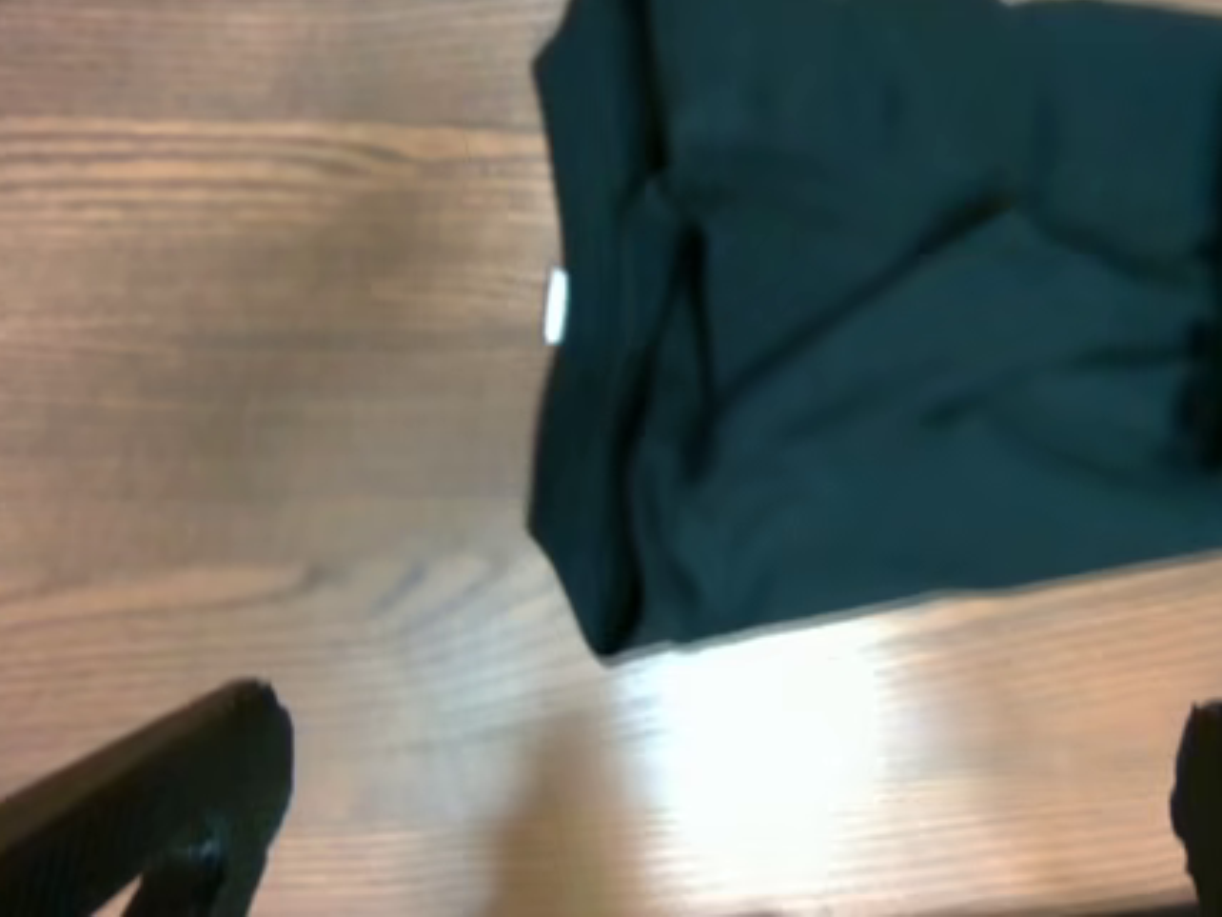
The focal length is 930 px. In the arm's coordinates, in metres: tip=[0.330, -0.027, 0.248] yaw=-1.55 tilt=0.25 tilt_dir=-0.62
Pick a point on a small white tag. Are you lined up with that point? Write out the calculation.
Small white tag: pixel (555, 278)
Where the gripper would land: (630, 323)
Offset right in the picture ≈ -0.027 m
Offset up in the picture ≈ 0.016 m
Picture right, in the arm's axes = (cos(yaw), sin(yaw)) = (cos(-1.55), sin(-1.55)) = (0.021, -1.000)
Picture up, in the arm's axes = (-sin(yaw), cos(yaw)) = (1.000, 0.021)
Move = offset right × picture right + offset up × picture up = -0.027 × (0.021, -1.000) + 0.016 × (1.000, 0.021) = (0.015, 0.027) m
New position = tip + move = (0.330, -0.027) + (0.015, 0.027) = (0.345, 0.000) m
Distance to move = √(0.015² + 0.027²) = 0.031 m
Lined up (within 0.02 m)? 0.031 ≥ 0.02, so no
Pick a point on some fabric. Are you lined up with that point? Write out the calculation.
Fabric: pixel (1083, 284)
Where the gripper would land: (630, 323)
Offset right in the picture ≈ 0.163 m
Offset up in the picture ≈ 0.016 m
Picture right, in the arm's axes = (cos(yaw), sin(yaw)) = (cos(-1.55), sin(-1.55)) = (0.021, -1.000)
Picture up, in the arm's axes = (-sin(yaw), cos(yaw)) = (1.000, 0.021)
Move = offset right × picture right + offset up × picture up = 0.163 × (0.021, -1.000) + 0.016 × (1.000, 0.021) = (0.019, -0.163) m
New position = tip + move = (0.330, -0.027) + (0.019, -0.163) = (0.349, -0.190) m
Distance to move = √(0.019² + (-0.163)²) = 0.164 m
Lined up (within 0.02 m)? 0.164 ≥ 0.02, so no
